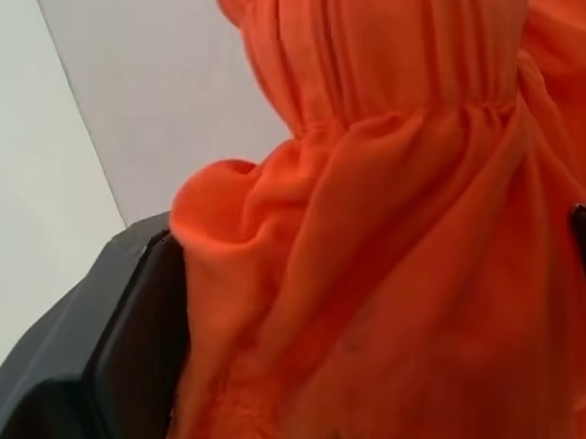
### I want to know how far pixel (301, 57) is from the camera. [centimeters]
About 8.0 centimeters.

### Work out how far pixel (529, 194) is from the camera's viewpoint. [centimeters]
8.5 centimeters or so.

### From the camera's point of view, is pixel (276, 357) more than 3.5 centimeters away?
yes

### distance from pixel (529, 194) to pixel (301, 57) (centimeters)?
Close to 4.2 centimeters.

